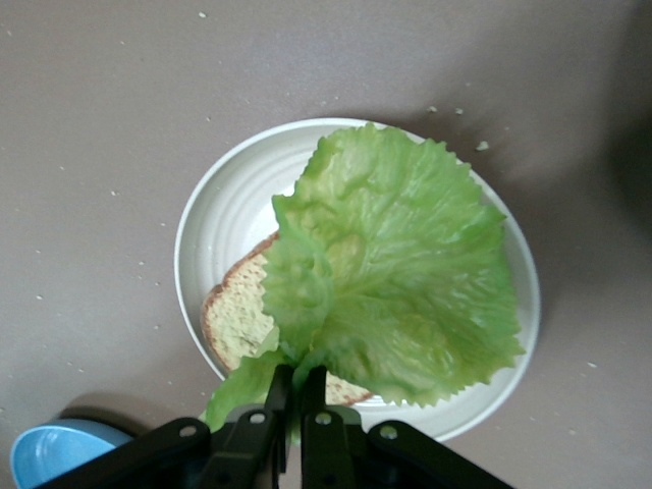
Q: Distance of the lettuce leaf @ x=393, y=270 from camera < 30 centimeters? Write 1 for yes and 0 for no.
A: 1
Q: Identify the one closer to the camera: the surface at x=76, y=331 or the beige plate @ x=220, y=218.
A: The beige plate @ x=220, y=218.
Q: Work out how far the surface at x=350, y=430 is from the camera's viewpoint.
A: 12.0 centimeters.
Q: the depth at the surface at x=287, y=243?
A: 16.7 centimeters.
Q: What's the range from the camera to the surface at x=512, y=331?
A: 16.5 centimeters.
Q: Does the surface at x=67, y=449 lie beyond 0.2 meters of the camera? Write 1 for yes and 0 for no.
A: 1
